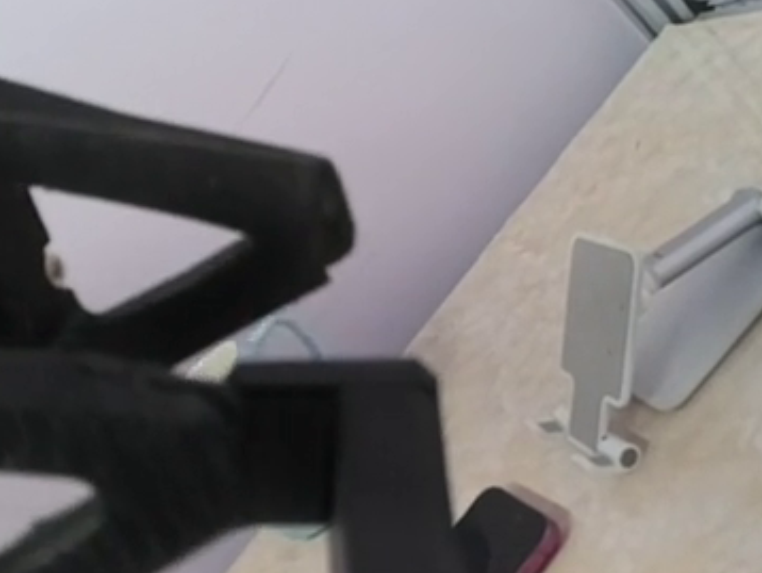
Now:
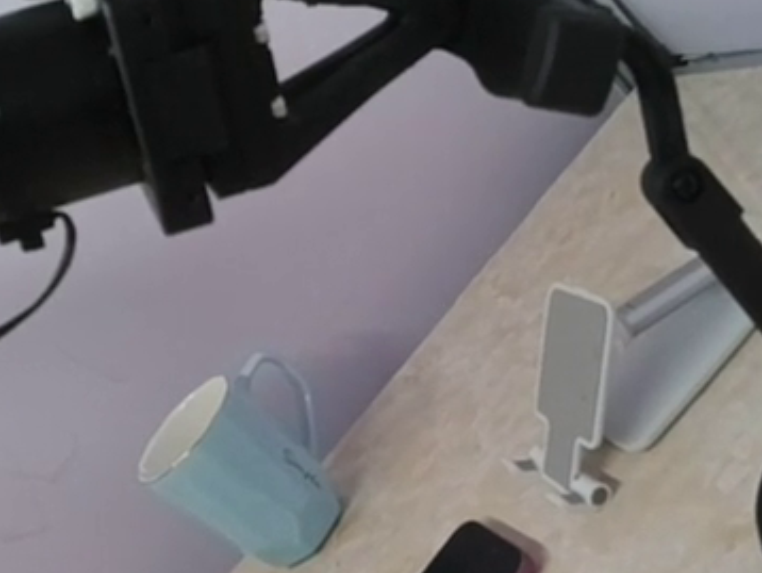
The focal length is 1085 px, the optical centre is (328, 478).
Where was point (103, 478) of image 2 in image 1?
hidden
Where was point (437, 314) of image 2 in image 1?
[458, 273]
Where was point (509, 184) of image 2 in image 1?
[531, 137]
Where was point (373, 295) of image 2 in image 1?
[391, 254]
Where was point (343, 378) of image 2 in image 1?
[362, 341]
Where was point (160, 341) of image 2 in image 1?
hidden
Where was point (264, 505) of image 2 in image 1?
hidden
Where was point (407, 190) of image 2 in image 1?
[424, 145]
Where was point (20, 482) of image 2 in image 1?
hidden
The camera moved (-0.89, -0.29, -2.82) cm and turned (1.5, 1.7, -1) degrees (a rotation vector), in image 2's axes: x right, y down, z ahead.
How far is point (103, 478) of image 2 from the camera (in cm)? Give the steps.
Match in image 1: hidden, so can't triangulate
Depth ≈ 76.5 cm
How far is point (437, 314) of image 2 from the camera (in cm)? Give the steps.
Match in image 1: (458, 273)
Lens distortion: small
Corrected for the turn = (458, 273) rotated by (-1.5, -1.7, 1) degrees = (428, 305)
Shift in x = 428 - 437 = -9 px, too small to triangulate
Depth ≈ 81.8 cm
